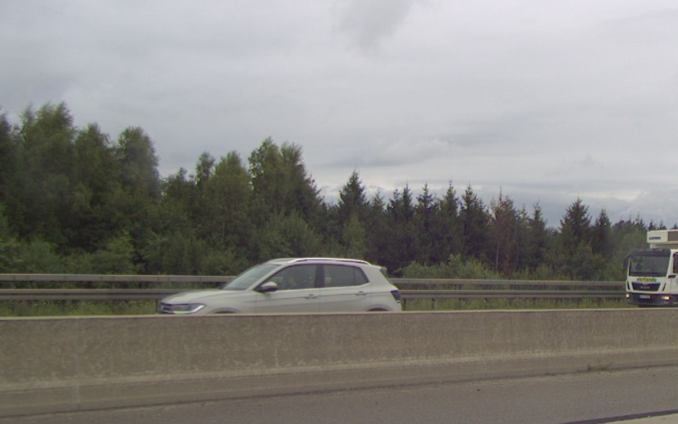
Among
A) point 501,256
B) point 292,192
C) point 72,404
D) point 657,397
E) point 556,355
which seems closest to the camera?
point 72,404

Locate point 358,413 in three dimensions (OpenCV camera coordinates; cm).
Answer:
(19, 193, 673)

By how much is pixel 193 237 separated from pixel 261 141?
39.9ft

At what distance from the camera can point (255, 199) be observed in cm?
5362

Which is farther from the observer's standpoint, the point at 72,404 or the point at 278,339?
the point at 278,339

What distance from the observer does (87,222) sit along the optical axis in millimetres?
49029

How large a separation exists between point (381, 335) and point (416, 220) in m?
54.4

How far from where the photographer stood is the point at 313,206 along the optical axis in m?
53.7

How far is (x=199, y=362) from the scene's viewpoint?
7.56 metres

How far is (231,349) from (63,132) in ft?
146

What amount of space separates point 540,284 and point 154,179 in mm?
37620

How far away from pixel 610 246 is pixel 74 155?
5500 cm

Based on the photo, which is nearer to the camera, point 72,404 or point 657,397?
point 72,404

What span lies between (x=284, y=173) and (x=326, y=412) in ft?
157

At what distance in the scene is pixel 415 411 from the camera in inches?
271

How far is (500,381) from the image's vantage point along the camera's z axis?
8.42m

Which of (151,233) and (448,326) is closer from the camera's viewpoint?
(448,326)

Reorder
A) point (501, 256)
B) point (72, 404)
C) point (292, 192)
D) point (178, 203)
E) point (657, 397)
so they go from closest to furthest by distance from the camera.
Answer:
point (72, 404)
point (657, 397)
point (178, 203)
point (292, 192)
point (501, 256)

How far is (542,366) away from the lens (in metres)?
9.46

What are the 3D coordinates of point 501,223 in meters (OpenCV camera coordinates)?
(16.88, 1.11, 69.85)

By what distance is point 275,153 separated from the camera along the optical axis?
54.8 meters

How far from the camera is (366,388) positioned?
803 cm

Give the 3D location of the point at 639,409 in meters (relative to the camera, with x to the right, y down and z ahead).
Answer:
(3.40, 2.13, 7.30)
